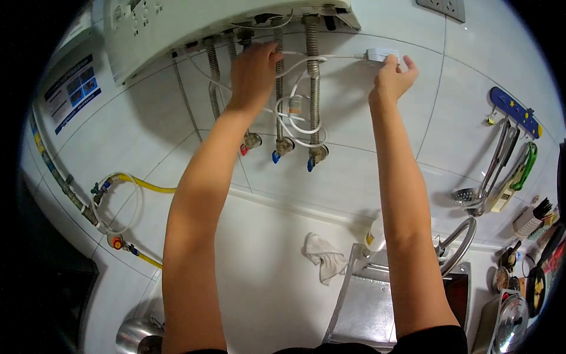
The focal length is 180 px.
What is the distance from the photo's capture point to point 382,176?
26.5 cm

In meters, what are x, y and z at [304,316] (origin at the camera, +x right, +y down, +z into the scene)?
(0.032, 0.465, 0.508)

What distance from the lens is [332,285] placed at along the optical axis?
1.857 feet

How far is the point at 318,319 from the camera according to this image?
48.8 centimetres

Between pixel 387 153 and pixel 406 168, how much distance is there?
1.50 inches

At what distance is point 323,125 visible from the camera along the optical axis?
17.56 inches

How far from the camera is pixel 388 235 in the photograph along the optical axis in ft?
0.836

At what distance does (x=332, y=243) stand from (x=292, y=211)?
0.238 meters

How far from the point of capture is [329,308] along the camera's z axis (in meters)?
0.510

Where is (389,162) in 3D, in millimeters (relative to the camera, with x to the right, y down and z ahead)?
(140, -32, 243)

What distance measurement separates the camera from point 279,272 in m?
0.652

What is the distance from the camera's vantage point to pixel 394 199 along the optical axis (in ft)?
0.786

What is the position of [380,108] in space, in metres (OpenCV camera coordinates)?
(0.128, -0.114, 0.236)

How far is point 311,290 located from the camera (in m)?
0.580

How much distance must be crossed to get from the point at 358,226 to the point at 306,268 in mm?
265
